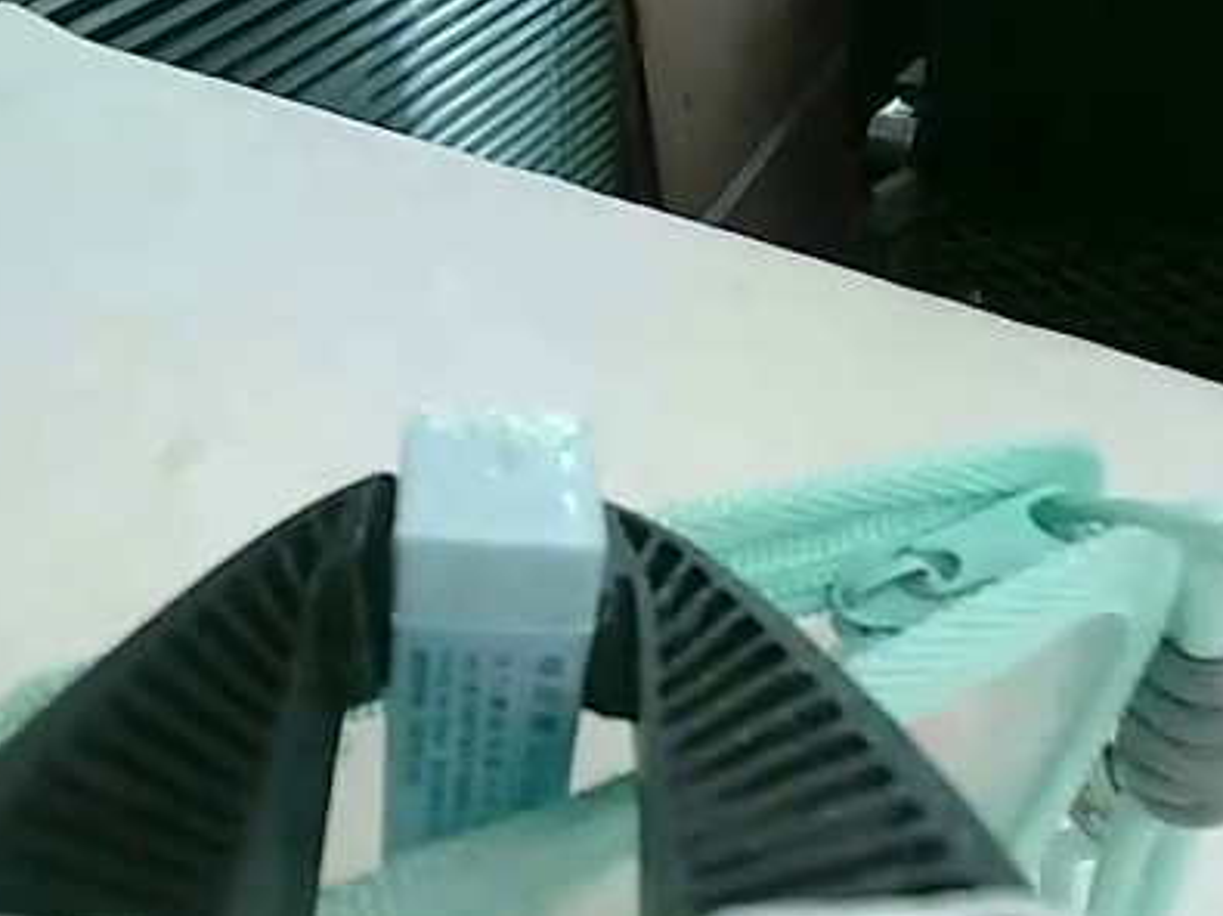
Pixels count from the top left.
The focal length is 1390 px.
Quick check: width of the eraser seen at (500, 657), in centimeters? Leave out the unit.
1.7

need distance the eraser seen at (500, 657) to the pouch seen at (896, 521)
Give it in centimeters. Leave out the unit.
7.8

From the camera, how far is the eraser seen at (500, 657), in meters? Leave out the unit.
0.124

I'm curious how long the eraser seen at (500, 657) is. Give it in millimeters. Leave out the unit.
39

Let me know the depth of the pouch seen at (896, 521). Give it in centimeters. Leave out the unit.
18.3

